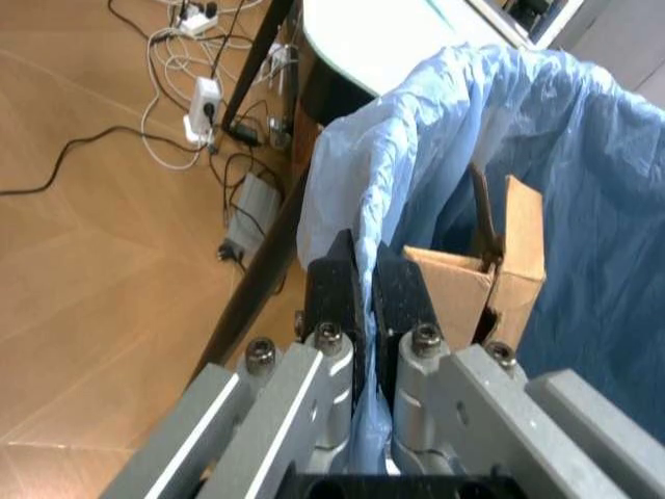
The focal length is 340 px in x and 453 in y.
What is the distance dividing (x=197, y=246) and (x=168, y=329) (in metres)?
0.218

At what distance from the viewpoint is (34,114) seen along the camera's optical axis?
3.027 ft

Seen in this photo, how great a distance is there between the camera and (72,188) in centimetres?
88.6

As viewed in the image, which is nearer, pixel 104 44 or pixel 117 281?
pixel 117 281

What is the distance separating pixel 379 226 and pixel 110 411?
81.9 centimetres

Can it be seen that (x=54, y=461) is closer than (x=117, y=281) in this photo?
Yes

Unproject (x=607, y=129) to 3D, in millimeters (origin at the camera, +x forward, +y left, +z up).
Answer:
(204, -169, 56)

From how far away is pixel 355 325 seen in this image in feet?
0.321

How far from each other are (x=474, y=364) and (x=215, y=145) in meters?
1.248

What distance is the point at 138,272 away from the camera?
2.891ft

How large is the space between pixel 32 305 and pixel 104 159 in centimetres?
37.4

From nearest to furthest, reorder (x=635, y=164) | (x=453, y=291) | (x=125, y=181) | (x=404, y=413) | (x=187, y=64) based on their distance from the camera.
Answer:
(x=404, y=413)
(x=453, y=291)
(x=635, y=164)
(x=125, y=181)
(x=187, y=64)

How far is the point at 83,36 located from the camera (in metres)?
1.127

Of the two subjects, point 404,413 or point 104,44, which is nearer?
point 404,413

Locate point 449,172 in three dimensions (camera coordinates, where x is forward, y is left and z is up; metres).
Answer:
(0.206, -0.073, 0.037)

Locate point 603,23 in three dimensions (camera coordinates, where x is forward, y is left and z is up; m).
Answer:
(1.653, -1.349, 0.846)

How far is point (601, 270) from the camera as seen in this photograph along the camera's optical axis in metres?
0.217

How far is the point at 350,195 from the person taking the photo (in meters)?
0.154

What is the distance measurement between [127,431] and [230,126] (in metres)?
0.756

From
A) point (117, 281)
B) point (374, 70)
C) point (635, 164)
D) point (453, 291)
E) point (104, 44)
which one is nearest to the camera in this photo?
point (453, 291)

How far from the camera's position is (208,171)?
3.794 ft

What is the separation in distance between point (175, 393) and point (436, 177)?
0.792m

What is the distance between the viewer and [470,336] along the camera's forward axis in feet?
0.548
